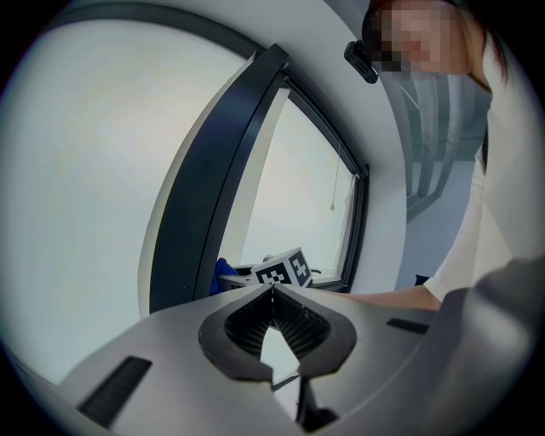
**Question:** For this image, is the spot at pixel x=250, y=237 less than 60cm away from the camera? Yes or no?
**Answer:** yes

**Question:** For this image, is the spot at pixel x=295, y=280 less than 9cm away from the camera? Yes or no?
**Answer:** no

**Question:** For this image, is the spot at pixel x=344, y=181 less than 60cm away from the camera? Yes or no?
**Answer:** no

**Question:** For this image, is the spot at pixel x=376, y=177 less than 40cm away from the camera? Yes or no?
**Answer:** no

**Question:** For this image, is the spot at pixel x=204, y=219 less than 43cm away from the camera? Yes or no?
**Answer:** yes

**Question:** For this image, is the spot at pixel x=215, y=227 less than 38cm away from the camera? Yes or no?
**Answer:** yes

